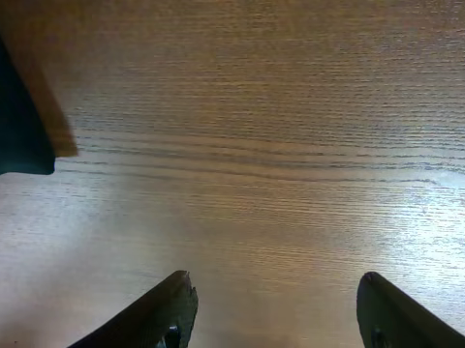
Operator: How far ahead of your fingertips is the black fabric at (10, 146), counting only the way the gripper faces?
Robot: 150 mm.
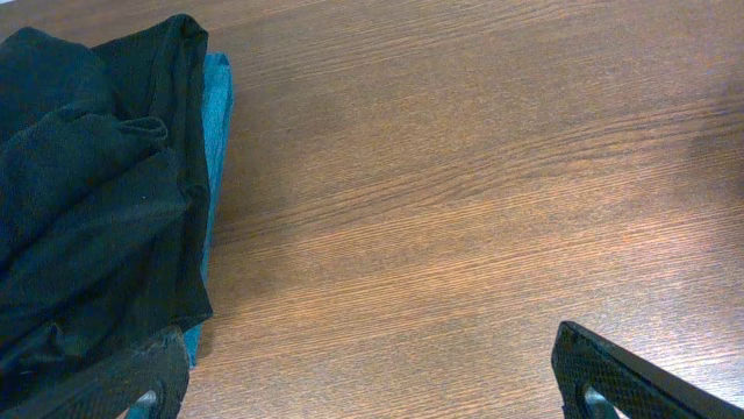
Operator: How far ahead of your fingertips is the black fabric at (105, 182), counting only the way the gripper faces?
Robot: 140 mm.
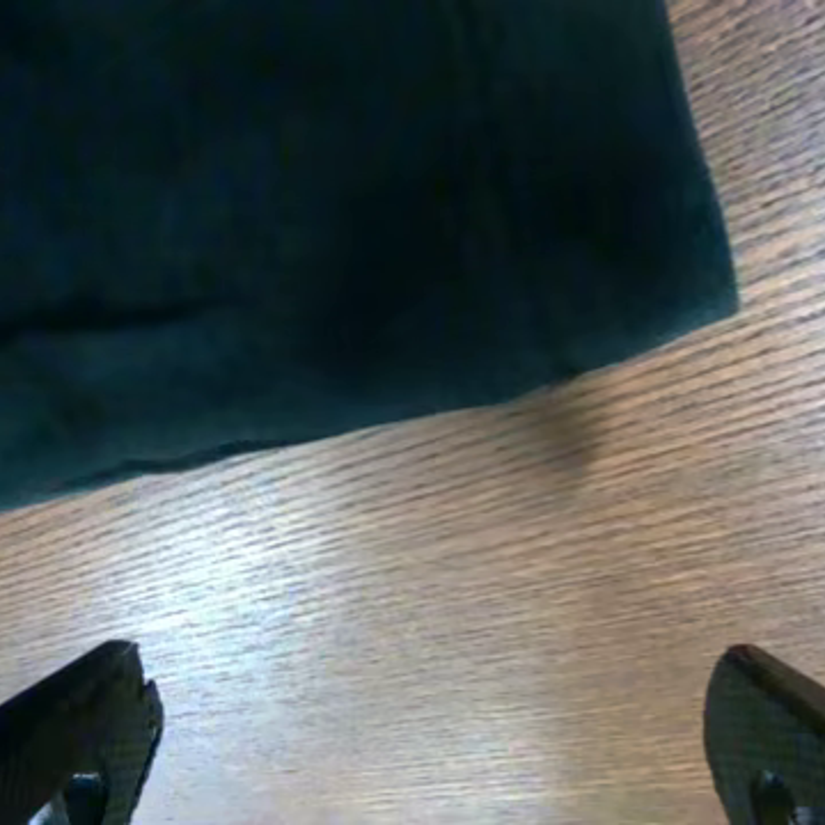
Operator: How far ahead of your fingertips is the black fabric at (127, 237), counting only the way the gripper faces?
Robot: 37 mm.
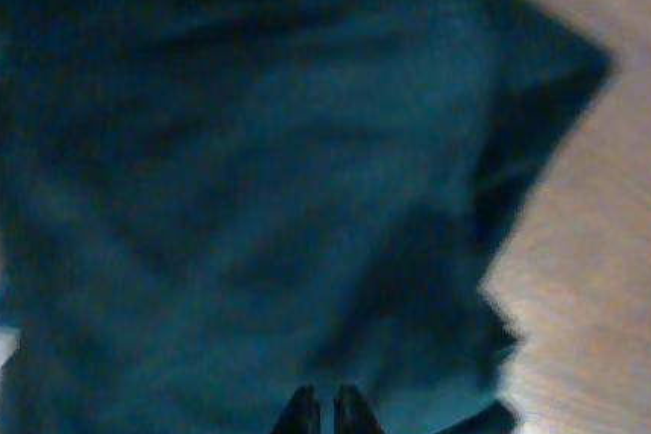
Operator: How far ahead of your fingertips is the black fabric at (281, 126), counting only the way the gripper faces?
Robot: 103 mm.
